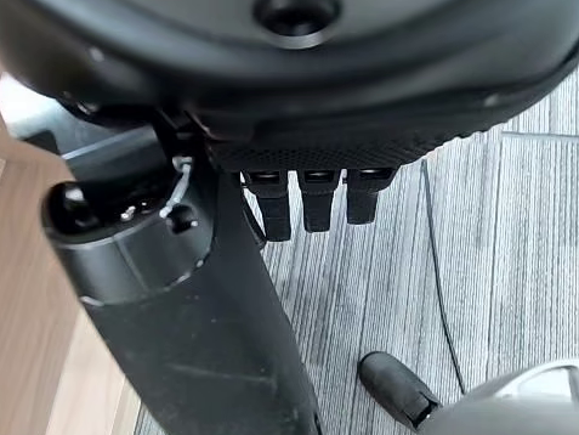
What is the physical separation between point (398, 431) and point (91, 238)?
0.598 metres

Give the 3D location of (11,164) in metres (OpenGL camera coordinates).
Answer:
(-0.414, 0.078, -0.548)

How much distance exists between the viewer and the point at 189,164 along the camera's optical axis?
0.062 m

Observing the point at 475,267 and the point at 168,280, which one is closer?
the point at 168,280

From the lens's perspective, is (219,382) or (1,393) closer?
(219,382)

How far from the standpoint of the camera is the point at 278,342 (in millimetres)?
77

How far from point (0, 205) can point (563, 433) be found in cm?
66.1

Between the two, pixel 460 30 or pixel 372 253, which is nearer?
pixel 460 30

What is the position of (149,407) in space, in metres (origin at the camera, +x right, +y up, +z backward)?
(-0.027, -0.037, -0.067)

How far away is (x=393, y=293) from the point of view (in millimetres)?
597

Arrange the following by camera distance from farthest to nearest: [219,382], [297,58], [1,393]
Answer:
[1,393] > [219,382] > [297,58]

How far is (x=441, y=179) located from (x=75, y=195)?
67.5cm

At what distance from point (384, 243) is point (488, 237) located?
168mm

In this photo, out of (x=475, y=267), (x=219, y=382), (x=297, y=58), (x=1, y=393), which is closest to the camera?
(x=297, y=58)

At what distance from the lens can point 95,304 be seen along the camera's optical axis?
2.28 inches

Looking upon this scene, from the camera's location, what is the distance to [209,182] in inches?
2.58

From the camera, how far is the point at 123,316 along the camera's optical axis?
2.34 inches

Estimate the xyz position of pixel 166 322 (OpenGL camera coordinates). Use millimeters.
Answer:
(-21, -18, -62)

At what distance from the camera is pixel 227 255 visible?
0.218 feet

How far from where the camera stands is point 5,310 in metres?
0.460

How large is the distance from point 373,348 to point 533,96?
570 millimetres

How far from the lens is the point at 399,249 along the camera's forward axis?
0.622 metres

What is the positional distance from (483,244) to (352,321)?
250 mm
